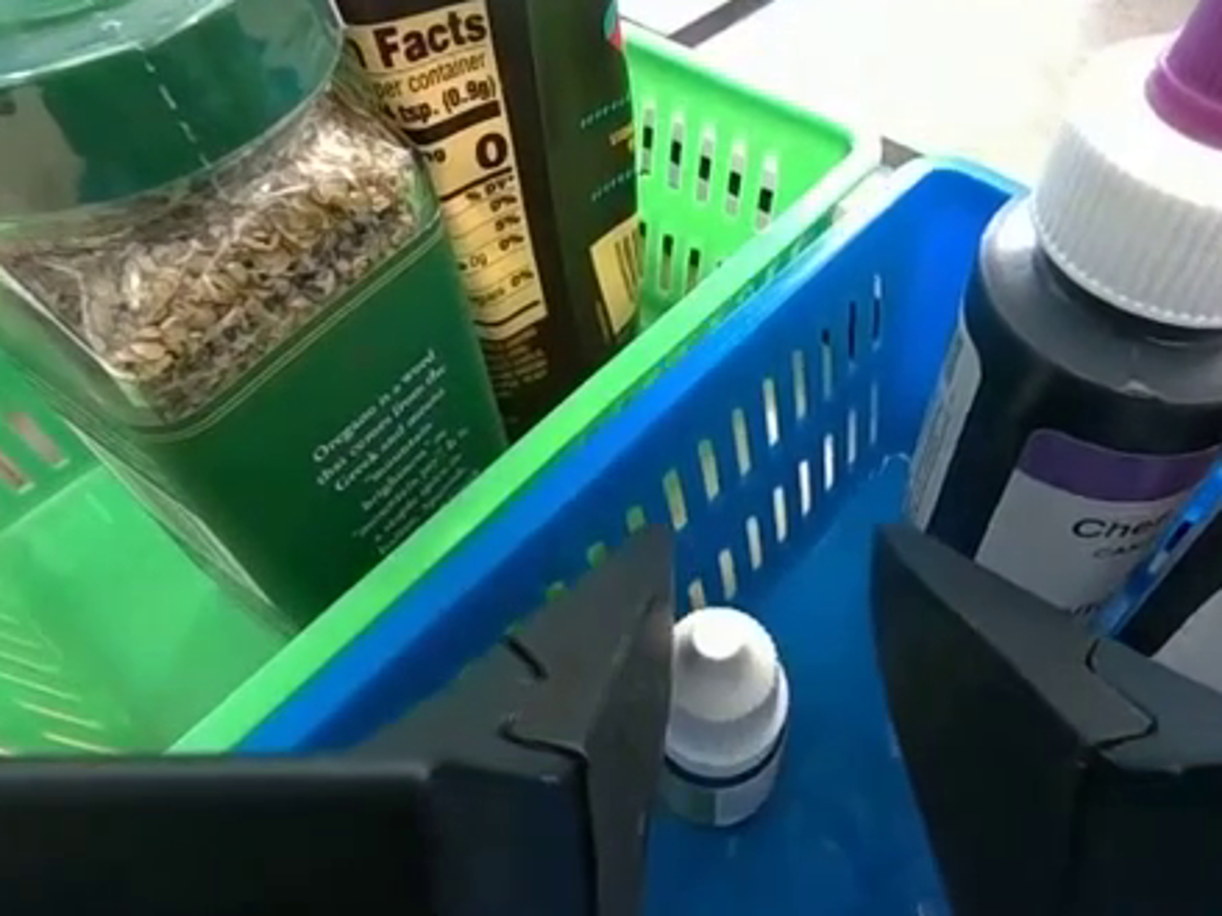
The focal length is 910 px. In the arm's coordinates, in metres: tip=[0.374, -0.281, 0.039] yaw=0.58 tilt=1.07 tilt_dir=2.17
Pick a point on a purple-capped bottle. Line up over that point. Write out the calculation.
Purple-capped bottle: at (1128, 341)
Going straight down, the gripper lands at: (785, 723)
Error right in the image ~ 0.032 m
Error up in the image ~ 0.007 m
Image right, in the arm's axes = (cos(yaw), sin(yaw)) = (cos(0.58), sin(0.58)) = (0.836, 0.548)
Image up, in the arm's axes = (-sin(yaw), cos(yaw)) = (-0.548, 0.836)
Move = error right * image right + error up * image up = 0.032 * (0.836, 0.548) + 0.007 * (-0.548, 0.836) = (0.023, 0.023) m
New position = tip + move = (0.374, -0.281) + (0.023, 0.023) = (0.397, -0.258) m
Distance to move = sqrt(0.023**2 + 0.023**2) = 0.033 m
Lined up already (within 0.02 m)? 0.033 >= 0.02, so no
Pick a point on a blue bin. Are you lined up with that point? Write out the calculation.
Blue bin: at (739, 452)
Going straight down, the gripper lands at: (785, 723)
Error right in the image ~ -0.006 m
Error up in the image ~ 0.025 m
Image right, in the arm's axes = (cos(yaw), sin(yaw)) = (cos(0.58), sin(0.58)) = (0.836, 0.548)
Image up, in the arm's axes = (-sin(yaw), cos(yaw)) = (-0.548, 0.836)
Move = error right * image right + error up * image up = -0.006 * (0.836, 0.548) + 0.025 * (-0.548, 0.836) = (-0.019, 0.018) m
New position = tip + move = (0.374, -0.281) + (-0.019, 0.018) = (0.355, -0.263) m
Distance to move = sqrt((-0.019)**2 + 0.018**2) = 0.026 m
Lined up (within 0.02 m)? 0.026 >= 0.02, so no
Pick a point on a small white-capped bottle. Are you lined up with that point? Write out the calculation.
Small white-capped bottle: at (725, 711)
Going straight down, the gripper lands at: (785, 723)
Error right in the image ~ -0.009 m
Error up in the image ~ -0.013 m
Image right, in the arm's axes = (cos(yaw), sin(yaw)) = (cos(0.58), sin(0.58)) = (0.836, 0.548)
Image up, in the arm's axes = (-sin(yaw), cos(yaw)) = (-0.548, 0.836)
Move = error right * image right + error up * image up = -0.009 * (0.836, 0.548) + (-0.013) * (-0.548, 0.836) = (0.000, -0.016) m
New position = tip + move = (0.374, -0.281) + (0.000, -0.016) = (0.374, -0.297) m
Distance to move = sqrt(0.000**2 + (-0.016)**2) = 0.016 m
Lined up (within 0.02 m)? 0.016 < 0.02, so yes
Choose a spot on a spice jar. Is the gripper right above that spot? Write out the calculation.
Spice jar: at (157, 257)
Going straight down, the gripper lands at: (785, 723)
Error right in the image ~ -0.058 m
Error up in the image ~ 0.007 m
Image right, in the arm's axes = (cos(yaw), sin(yaw)) = (cos(0.58), sin(0.58)) = (0.836, 0.548)
Image up, in the arm's axes = (-sin(yaw), cos(yaw)) = (-0.548, 0.836)
Move = error right * image right + error up * image up = -0.058 * (0.836, 0.548) + 0.007 * (-0.548, 0.836) = (-0.052, -0.026) m
New position = tip + move = (0.374, -0.281) + (-0.052, -0.026) = (0.322, -0.307) m
Distance to move = sqrt((-0.052)**2 + (-0.026)**2) = 0.058 m
Lined up (within 0.02 m)? 0.058 >= 0.02, so no
